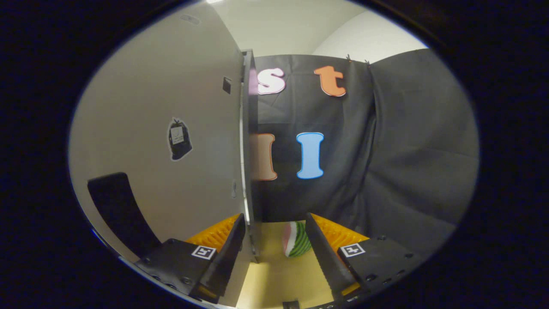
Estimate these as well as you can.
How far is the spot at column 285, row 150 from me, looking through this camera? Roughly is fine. 78 cm
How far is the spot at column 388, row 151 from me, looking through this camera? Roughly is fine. 60 cm
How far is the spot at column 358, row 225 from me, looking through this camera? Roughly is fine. 82 cm
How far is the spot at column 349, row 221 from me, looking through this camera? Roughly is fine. 87 cm
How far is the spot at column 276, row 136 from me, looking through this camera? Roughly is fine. 77 cm
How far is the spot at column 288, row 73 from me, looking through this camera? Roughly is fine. 69 cm
